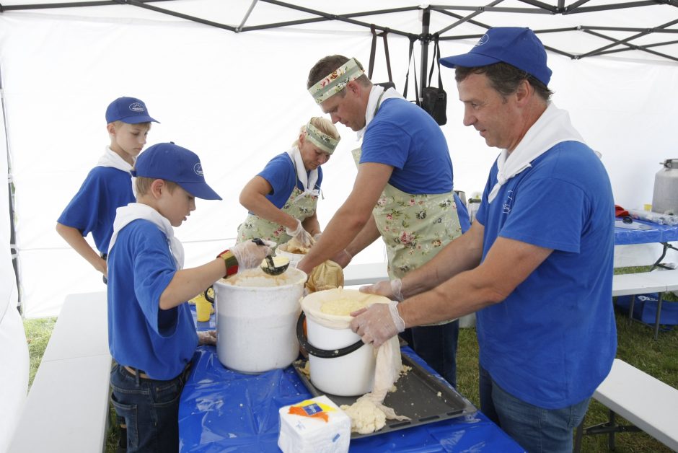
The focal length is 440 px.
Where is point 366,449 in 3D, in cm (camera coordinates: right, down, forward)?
(8, 65, 128)

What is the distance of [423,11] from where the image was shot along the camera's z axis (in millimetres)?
4773

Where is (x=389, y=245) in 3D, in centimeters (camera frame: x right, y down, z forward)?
(28, 11, 248)

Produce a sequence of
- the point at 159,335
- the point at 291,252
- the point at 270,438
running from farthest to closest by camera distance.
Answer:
1. the point at 291,252
2. the point at 159,335
3. the point at 270,438

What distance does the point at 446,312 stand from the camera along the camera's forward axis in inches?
58.1

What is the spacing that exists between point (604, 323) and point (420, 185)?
1054 mm

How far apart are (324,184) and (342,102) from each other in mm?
3277

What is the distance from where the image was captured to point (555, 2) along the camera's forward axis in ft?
13.6

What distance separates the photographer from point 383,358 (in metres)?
1.45

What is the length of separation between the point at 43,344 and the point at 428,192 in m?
4.22

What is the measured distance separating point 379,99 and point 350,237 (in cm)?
73

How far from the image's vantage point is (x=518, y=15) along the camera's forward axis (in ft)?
15.5

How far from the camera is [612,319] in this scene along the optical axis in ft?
4.97

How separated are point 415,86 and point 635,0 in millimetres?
2201

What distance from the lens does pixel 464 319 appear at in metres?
5.00

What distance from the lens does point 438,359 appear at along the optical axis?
2.29 meters

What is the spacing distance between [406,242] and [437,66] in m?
3.58

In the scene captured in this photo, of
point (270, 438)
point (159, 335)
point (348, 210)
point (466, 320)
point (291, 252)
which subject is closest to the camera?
point (270, 438)

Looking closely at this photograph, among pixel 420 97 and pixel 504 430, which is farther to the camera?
pixel 420 97

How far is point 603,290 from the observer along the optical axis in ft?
4.70

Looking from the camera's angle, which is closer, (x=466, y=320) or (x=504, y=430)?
(x=504, y=430)

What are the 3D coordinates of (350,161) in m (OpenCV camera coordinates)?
(0.15, -0.82, 5.52)
